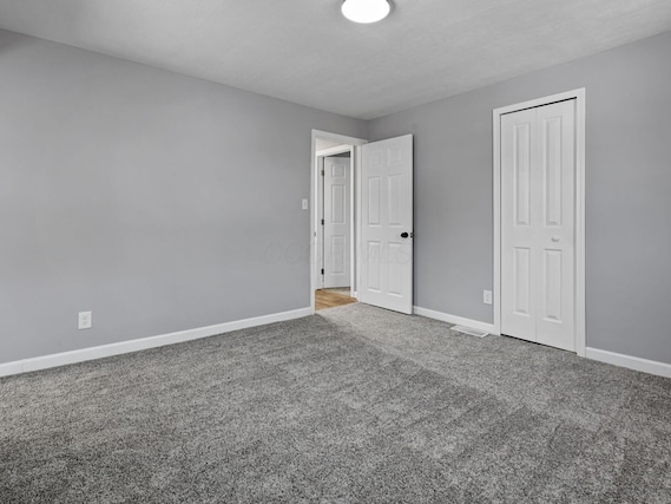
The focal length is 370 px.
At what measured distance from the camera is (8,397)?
223 cm

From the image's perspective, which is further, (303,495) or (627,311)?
(627,311)

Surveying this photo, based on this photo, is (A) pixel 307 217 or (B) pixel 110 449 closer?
(B) pixel 110 449

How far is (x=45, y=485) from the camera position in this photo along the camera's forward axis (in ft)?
4.80

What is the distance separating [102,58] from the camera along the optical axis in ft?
9.28

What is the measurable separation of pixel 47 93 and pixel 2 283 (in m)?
1.34

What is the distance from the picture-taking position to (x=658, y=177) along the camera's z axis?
2524 millimetres

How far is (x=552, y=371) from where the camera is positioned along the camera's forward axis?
2613 mm

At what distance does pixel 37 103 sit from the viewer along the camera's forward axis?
2.58 m

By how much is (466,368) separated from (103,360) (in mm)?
2681

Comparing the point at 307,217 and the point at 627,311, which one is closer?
the point at 627,311

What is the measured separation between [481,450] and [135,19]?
10.2 feet

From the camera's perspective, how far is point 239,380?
97.4 inches

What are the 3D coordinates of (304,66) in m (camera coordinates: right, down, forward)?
(-0.25, -1.51, 3.06)

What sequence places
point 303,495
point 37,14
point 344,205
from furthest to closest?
point 344,205 > point 37,14 > point 303,495

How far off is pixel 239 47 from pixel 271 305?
2.35 metres

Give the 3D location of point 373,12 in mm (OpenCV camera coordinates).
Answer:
(223, -1407, 2196)

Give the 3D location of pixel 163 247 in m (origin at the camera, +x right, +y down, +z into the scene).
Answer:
(-1.45, -0.04, 3.17)

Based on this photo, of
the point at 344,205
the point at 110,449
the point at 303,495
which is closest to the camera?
the point at 303,495

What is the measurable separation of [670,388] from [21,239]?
433 cm

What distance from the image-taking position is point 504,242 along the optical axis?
3387mm

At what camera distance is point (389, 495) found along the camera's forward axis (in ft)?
4.64

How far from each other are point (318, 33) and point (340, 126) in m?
1.91
